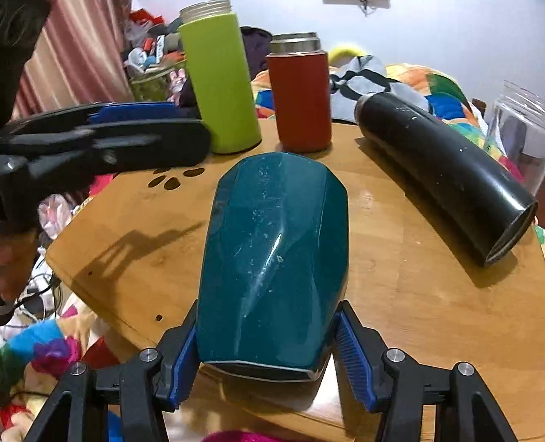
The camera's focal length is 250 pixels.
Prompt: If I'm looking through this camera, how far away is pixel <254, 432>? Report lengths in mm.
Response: 134 millimeters

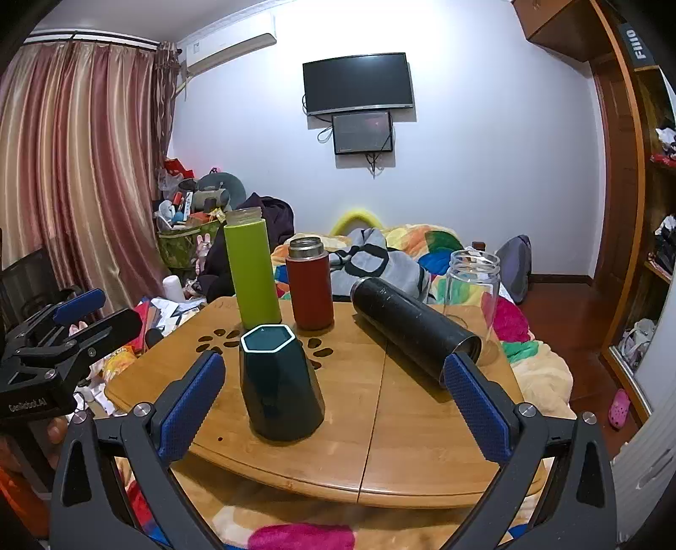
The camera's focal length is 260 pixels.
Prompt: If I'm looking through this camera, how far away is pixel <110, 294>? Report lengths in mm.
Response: 1333 millimeters

